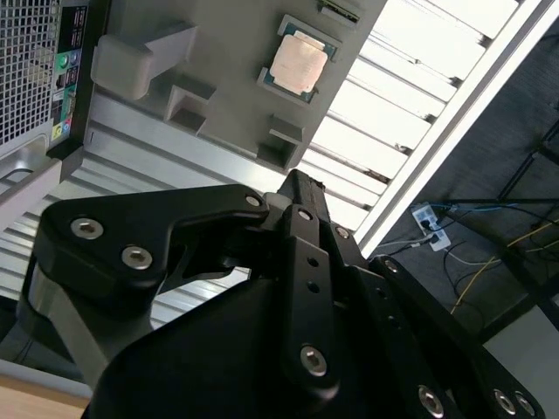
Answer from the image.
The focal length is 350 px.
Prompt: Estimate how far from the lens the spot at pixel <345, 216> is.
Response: 418 mm

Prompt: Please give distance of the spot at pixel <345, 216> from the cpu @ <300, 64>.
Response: 188 mm

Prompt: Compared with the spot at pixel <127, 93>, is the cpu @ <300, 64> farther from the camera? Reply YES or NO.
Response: YES

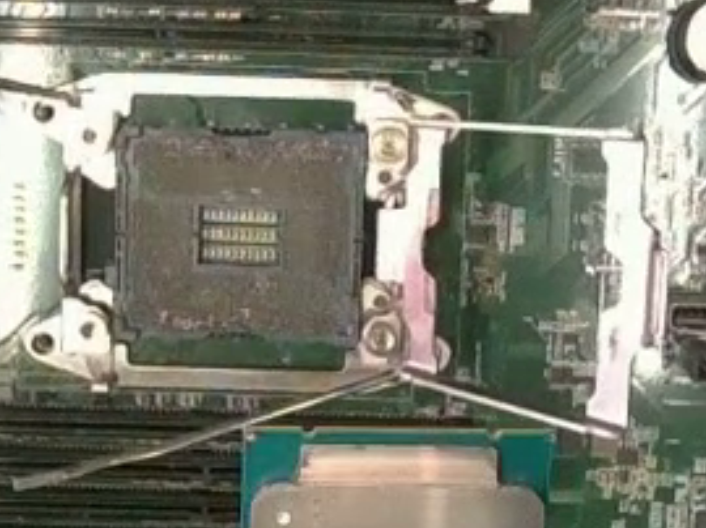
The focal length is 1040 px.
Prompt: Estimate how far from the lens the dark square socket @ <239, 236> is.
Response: 249 mm

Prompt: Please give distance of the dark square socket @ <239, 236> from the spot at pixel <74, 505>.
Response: 80 mm

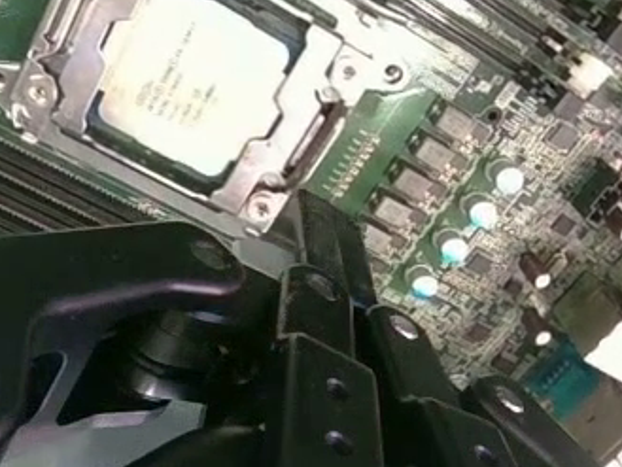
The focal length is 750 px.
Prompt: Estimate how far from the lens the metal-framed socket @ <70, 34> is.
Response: 197 mm

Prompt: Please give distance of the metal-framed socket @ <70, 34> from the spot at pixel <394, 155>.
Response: 98 mm

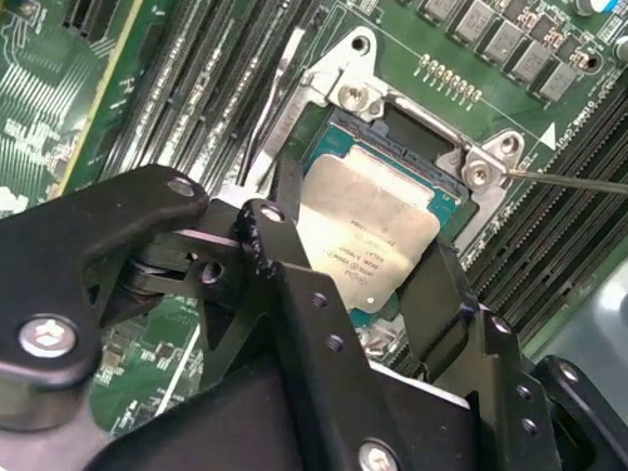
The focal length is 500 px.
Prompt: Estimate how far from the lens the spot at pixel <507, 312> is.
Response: 180 mm

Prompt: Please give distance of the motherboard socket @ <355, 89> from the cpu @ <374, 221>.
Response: 38 mm

